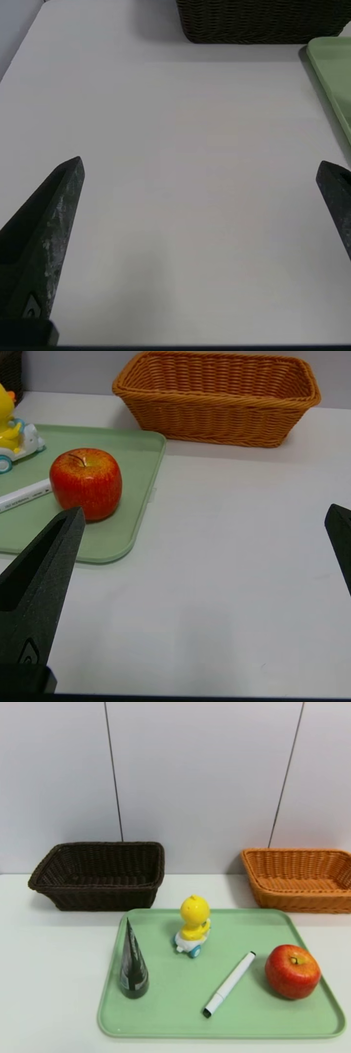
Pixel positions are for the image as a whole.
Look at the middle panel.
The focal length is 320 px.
**Question:** How wide should I open the fingers to get around the apple at column 86, row 482?
**Answer:** 2.9 inches

